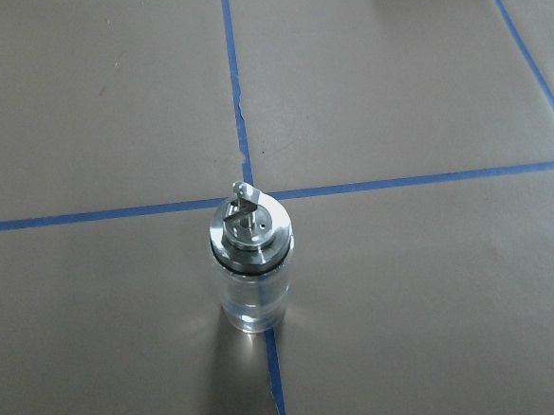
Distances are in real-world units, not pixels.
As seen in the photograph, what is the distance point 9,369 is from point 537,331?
484mm

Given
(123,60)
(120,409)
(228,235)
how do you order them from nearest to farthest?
(228,235)
(120,409)
(123,60)

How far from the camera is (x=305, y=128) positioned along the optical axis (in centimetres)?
51.8

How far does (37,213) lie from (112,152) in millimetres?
99

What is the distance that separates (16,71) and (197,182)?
0.273 metres

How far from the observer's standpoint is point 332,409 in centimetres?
38.0

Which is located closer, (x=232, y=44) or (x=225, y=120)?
(x=225, y=120)

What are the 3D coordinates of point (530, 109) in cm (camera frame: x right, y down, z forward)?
(32.4, -12.5, 55.4)

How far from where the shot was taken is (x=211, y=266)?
43.3 centimetres

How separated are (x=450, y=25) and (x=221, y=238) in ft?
1.719

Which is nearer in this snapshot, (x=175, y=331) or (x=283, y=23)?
(x=175, y=331)

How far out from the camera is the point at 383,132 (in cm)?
52.3

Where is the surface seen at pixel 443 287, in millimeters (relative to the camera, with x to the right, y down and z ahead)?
(166, 80, 437)

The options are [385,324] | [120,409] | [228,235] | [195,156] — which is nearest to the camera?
[228,235]

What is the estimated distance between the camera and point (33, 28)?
0.564 m

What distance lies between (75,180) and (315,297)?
28.0 centimetres

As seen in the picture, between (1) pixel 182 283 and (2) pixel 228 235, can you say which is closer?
(2) pixel 228 235

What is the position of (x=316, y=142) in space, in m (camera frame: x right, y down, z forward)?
(0.046, -0.076, 0.509)

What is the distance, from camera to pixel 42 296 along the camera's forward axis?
0.410 meters

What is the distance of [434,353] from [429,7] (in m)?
0.489

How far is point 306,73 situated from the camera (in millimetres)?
558

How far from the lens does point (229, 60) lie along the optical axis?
56.0 centimetres

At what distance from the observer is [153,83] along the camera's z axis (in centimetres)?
53.5
